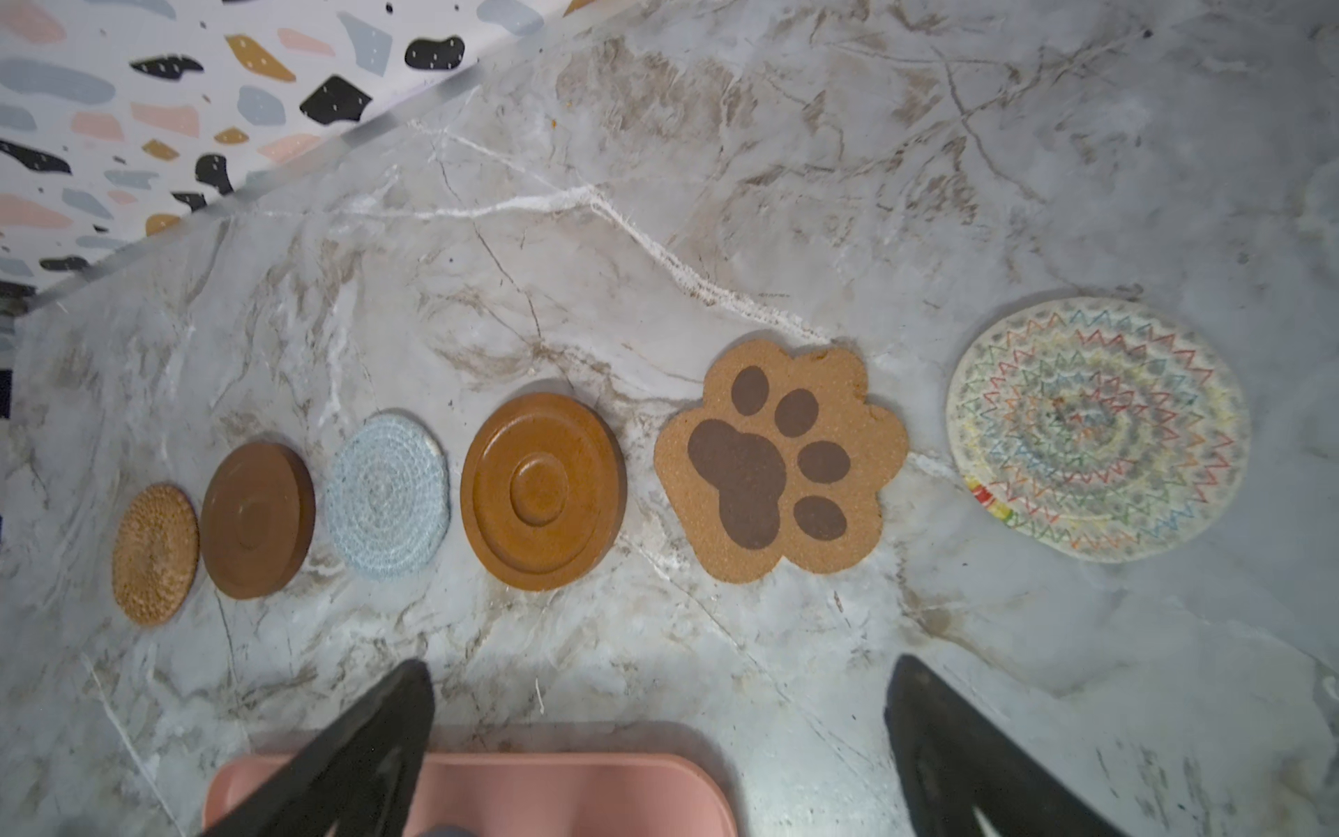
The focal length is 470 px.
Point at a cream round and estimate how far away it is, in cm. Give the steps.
Location: (1097, 430)
Opposite edges: (1043, 543), (1151, 310)
Span in the image = √((1151 − 1043)² + (543 − 310)²) = 257 px
Actual span ≈ 10.4 cm
Depth = focal length × actual span ÷ span in the image = 470 × 10.4 ÷ 257 = 19.0 cm
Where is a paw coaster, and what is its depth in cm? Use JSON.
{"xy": [783, 461], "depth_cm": 24.0}
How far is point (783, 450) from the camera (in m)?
0.240
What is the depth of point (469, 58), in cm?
37.1
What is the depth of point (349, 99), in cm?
38.9
